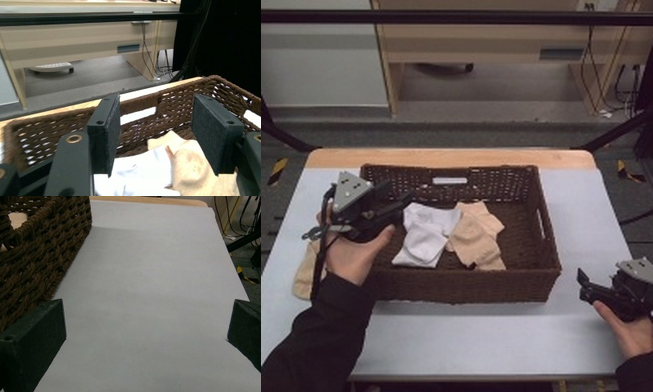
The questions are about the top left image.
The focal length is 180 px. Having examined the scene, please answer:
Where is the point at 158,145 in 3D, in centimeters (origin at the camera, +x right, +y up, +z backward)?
(5.4, -9.1, -33.6)

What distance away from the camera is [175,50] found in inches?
61.13

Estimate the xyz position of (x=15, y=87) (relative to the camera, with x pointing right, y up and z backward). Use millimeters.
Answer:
(-813, 73, -1279)

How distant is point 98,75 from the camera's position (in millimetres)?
1866

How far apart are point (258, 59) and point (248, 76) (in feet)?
0.466

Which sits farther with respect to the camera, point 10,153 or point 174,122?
point 174,122

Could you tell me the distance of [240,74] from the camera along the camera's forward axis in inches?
51.64

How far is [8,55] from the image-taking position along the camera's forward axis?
3.847 feet

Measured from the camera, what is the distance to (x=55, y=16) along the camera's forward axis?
0.908 m

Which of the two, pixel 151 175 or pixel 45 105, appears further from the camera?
pixel 45 105

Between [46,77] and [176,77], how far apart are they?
1254mm

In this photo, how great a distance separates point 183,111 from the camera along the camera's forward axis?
1.196ft

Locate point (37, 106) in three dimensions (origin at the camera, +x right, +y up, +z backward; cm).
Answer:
(-72.6, -6.7, -139.8)

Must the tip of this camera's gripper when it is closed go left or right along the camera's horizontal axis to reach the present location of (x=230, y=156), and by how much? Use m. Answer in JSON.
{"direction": "right", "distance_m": 0.027}

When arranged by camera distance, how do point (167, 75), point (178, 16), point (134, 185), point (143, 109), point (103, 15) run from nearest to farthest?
point (134, 185) → point (143, 109) → point (103, 15) → point (178, 16) → point (167, 75)

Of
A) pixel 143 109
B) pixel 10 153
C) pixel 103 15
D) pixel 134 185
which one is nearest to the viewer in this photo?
pixel 10 153

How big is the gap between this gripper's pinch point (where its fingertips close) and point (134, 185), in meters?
0.162

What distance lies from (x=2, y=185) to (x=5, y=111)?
1.523 meters

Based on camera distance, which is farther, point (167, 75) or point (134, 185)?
point (167, 75)

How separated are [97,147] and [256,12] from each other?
147.9 cm

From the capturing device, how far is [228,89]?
1.123ft

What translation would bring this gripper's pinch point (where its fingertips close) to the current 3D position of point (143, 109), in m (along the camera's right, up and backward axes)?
(0.009, -0.013, -0.199)

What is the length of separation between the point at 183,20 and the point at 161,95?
129.2 centimetres

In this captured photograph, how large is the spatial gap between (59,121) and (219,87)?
0.310 meters

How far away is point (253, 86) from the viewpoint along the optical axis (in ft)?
4.052

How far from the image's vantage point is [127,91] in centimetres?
162.8

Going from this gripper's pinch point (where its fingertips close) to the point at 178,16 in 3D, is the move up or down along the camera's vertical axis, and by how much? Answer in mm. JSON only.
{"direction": "up", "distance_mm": 586}
